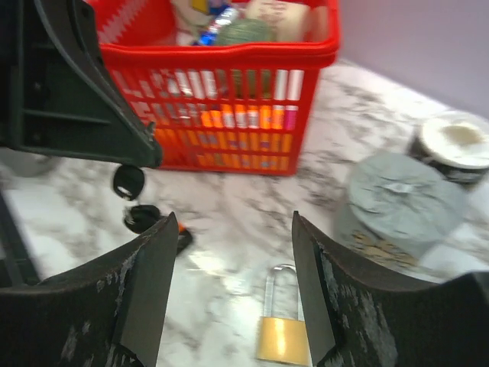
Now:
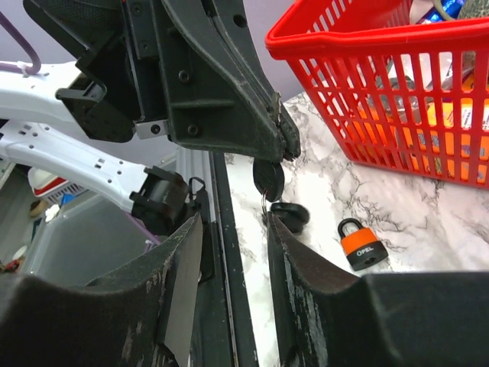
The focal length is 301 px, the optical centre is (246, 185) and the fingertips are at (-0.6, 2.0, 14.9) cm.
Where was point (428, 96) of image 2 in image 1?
[202, 104]
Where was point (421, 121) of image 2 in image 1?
[200, 124]
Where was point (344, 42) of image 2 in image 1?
[129, 54]
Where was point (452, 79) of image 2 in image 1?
[216, 91]
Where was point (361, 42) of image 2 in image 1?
[144, 55]
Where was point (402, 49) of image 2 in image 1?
[175, 64]
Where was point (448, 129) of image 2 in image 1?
[220, 129]
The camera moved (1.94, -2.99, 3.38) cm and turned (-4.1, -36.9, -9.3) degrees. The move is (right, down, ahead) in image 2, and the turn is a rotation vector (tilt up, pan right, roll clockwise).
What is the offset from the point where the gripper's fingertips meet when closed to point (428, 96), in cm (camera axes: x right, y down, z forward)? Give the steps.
Match in image 1: (202, 104)
Lens distortion: small
Corrected for the turn = (202, 104) rotated by (4.1, 36.9, 9.3) degrees = (430, 77)
Parallax in y = 77 − 96 = -19 px
Pixels from centre = 77 − 185 = -108 px
Depth = (focal length × move down − pixels from centre × move ahead) / parallax = (301 × (-2.99) − (-108) × 3.38) / (-19) = (-899.99 − (-365.04)) / (-19) = -534.95 / (-19) = 28.2 cm
Right of the camera ≈ 17.3 cm
Down from the camera ≈ -8.4 cm
Offset = (right, down, depth) − fingertips = (17.3, -8.4, 28.2) − (-0.6, 2.0, 14.9) = (17.9, -10.4, 13.3) cm
Between the fingers? no
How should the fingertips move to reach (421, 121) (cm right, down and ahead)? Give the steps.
Match in image 1: (200, 124)
Lens distortion: small
Corrected for the turn = (200, 124) rotated by (4.1, 36.9, 9.3) degrees = (423, 101)
Parallax in y = 101 − 121 = -20 px
Pixels from centre = 101 − 185 = -84 px
Depth = (focal length × move down − pixels from centre × move ahead) / parallax = (301 × (-2.99) − (-84) × 3.38) / (-20) = (-899.99 − (-283.92)) / (-20) = -616.07 / (-20) = 30.8 cm
Right of the camera ≈ 18.1 cm
Down from the camera ≈ -6.6 cm
Offset = (right, down, depth) − fingertips = (18.1, -6.6, 30.8) − (-0.6, 2.0, 14.9) = (18.7, -8.6, 15.9) cm
Between the fingers? no
